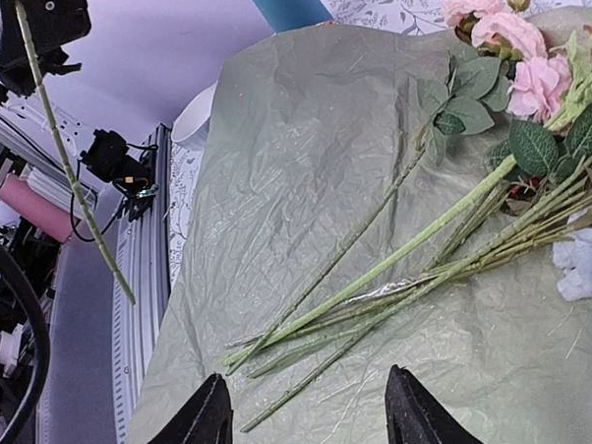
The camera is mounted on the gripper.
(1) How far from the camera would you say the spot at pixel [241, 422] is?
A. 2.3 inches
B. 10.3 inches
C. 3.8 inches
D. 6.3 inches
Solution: B. 10.3 inches
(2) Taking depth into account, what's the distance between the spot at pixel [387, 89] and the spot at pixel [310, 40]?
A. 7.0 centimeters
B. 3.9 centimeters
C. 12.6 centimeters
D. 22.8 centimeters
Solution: C. 12.6 centimeters
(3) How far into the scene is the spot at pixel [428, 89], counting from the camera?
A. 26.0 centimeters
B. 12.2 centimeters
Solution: A. 26.0 centimeters
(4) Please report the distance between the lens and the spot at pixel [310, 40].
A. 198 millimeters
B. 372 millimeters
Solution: B. 372 millimeters
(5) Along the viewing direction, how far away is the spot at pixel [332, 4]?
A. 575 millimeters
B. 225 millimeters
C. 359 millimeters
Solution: A. 575 millimeters
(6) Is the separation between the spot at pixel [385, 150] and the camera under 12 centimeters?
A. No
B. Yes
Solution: A. No
